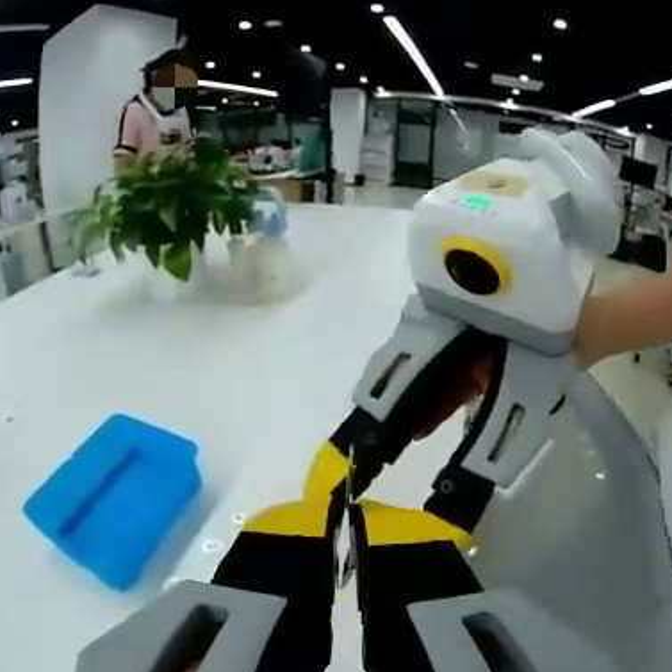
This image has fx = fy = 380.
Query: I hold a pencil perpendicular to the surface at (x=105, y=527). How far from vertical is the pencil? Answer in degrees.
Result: 0
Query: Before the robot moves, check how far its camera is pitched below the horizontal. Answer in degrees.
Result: 30
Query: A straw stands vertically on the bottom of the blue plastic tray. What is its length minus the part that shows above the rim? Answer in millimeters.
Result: 47
